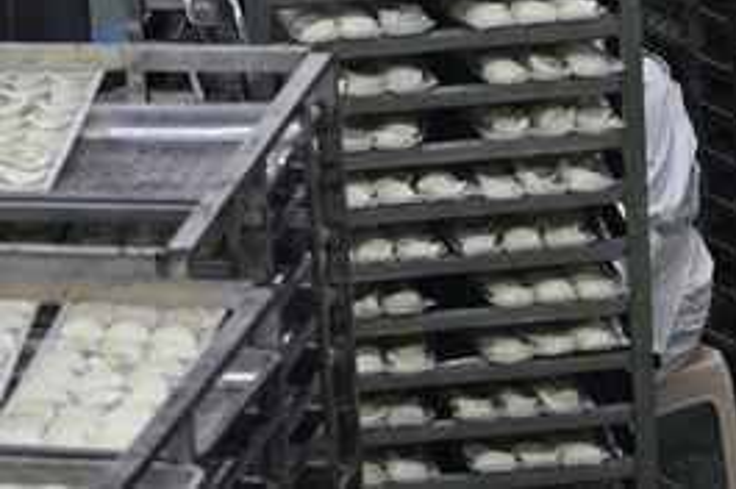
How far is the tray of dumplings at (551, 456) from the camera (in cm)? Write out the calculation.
Endpoints: (461, 456), (616, 456)
True span ~ 31.3 cm
Span in pixels = 616 - 461 = 155 px
Focal length ~ 4940 px
Depth = focal length * true span / span in pixels = 4940 * 31.3 / 155 = 997.6 cm
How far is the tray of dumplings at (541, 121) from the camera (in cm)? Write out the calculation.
Endpoints: (470, 122), (617, 111)
True span ~ 28.9 cm
Span in pixels = sqrt((617 - 470)**2 + (122 - 111)**2) = 147 px
Depth = focal length * true span / span in pixels = 4940 * 28.9 / 147 = 971.2 cm
